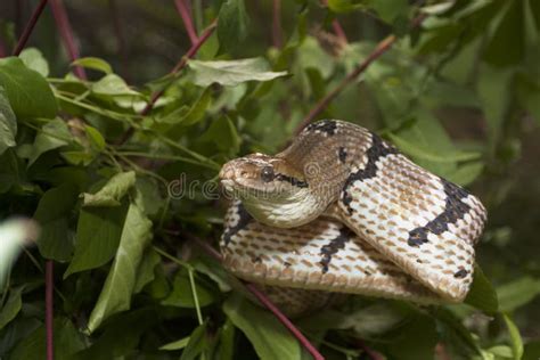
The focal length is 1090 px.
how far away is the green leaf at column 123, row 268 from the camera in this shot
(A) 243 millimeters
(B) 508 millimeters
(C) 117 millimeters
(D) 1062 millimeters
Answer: B
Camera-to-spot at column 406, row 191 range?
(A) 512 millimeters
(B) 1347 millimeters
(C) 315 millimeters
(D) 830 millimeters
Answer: A
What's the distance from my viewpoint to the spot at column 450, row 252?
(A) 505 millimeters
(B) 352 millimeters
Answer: A
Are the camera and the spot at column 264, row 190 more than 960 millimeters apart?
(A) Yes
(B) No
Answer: B
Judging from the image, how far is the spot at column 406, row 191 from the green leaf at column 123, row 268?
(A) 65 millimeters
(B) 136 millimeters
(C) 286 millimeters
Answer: B
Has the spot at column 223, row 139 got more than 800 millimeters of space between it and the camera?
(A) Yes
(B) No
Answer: B
